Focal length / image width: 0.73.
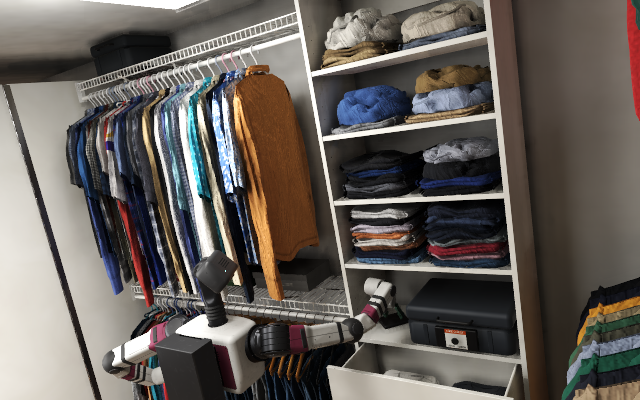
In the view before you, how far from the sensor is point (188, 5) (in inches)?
67.53

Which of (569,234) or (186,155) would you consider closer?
(569,234)

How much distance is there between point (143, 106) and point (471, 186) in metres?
1.436

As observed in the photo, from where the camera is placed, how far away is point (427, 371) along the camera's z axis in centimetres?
185.9

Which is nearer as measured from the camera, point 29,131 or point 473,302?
point 473,302

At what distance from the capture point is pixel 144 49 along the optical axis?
2306mm

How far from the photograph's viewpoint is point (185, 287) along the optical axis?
205.9 centimetres

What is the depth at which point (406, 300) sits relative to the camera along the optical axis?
2.110 metres

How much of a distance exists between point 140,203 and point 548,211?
166.7 centimetres

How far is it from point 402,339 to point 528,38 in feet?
3.853

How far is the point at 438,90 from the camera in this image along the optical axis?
4.903ft

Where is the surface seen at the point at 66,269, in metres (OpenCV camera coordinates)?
(-1.326, 0.364, 2.463)

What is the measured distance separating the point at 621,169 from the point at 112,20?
2041 mm

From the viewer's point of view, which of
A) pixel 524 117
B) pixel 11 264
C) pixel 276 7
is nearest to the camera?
pixel 524 117

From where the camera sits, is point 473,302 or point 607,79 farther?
point 473,302

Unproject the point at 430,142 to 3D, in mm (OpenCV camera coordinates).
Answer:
(438, -228, 1866)

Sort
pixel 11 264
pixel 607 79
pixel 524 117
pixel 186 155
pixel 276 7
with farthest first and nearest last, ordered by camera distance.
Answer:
1. pixel 11 264
2. pixel 276 7
3. pixel 186 155
4. pixel 524 117
5. pixel 607 79

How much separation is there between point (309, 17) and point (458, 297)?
116.2 cm

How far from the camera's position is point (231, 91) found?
5.938ft

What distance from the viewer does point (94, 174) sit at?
6.981ft

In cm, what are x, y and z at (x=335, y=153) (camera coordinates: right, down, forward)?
(6.0, -17.9, 181.6)

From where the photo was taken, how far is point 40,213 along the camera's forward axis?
2.365 m

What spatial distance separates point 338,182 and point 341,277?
62.8 cm
